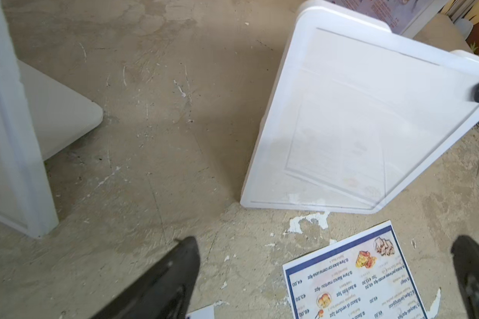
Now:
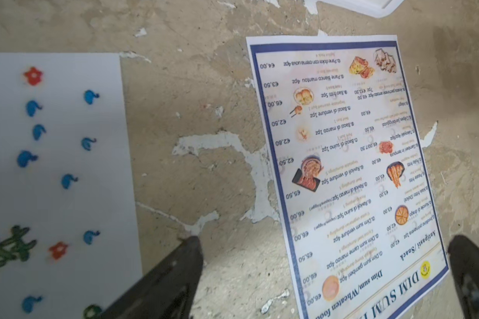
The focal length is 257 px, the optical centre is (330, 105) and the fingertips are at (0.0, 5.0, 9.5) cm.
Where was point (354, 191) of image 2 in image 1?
out of view
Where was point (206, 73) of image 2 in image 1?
[259, 301]
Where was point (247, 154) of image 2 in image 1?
out of view
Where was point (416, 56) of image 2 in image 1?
[410, 231]
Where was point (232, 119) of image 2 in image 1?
out of view
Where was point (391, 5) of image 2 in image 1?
[385, 200]
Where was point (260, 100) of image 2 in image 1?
[294, 312]
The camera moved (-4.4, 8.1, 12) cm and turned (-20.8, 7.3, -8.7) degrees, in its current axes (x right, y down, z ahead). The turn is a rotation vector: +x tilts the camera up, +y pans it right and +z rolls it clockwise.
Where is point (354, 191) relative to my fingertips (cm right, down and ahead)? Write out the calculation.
In image 1: out of view, so can't triangulate
Estimated depth ≈ 19.4 cm
Right of the camera ≈ 1.8 cm
Down from the camera ≈ 6.0 cm
Offset = (right, down, depth) − fingertips = (1.8, 6.0, 19.4) − (0.0, 5.0, 9.5) = (1.8, 1.0, 9.9) cm
Would closing now pinch that exact spot? no
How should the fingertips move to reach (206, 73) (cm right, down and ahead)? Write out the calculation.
In image 1: (259, 301)
Lens distortion: small, but non-square pixels can throw off triangulation
Estimated depth ≈ 15.0 cm
Right of the camera = (x − centre x) × depth ÷ focal length = (206 − 330) × 15.0 ÷ 257 = -7.2 cm
Down from the camera = (y − centre y) × depth ÷ focal length = (73 − 105) × 15.0 ÷ 257 = -1.9 cm
Offset = (right, down, depth) − fingertips = (-7.2, -1.9, 15.0) − (0.0, 5.0, 9.5) = (-7.2, -6.9, 5.5) cm
Would closing now pinch that exact spot? no
